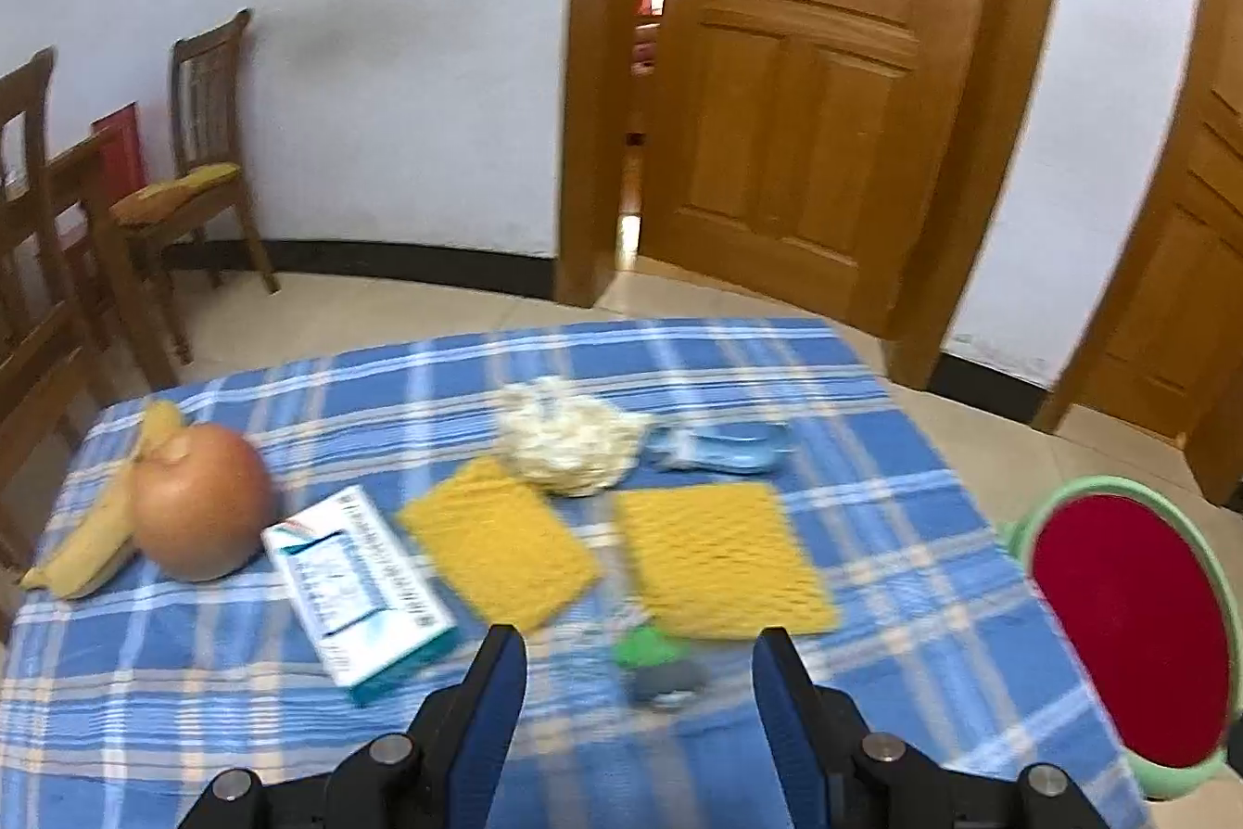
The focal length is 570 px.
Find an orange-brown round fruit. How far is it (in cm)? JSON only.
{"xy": [204, 502], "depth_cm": 17.9}
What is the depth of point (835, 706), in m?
0.088
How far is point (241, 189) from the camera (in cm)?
112.9
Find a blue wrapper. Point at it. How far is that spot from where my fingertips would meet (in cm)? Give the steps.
Where the fingertips would meet: at (645, 641), depth ≈ 13.1 cm
Blue wrapper: at (724, 446), depth ≈ 28.7 cm
Ahead = object depth - fingertip depth = 28.7 - 13.1 = 15.6 cm
Right of the fingertips ≈ 4.0 cm
Down from the fingertips ≈ -5.8 cm
Total distance = √(ahead² + right² + down²) = √(15.6² + 4.0² + (-5.8)²) = 17.1 cm
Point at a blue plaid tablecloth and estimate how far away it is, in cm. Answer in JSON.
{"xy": [189, 713], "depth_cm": 16.2}
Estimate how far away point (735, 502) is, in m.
0.249
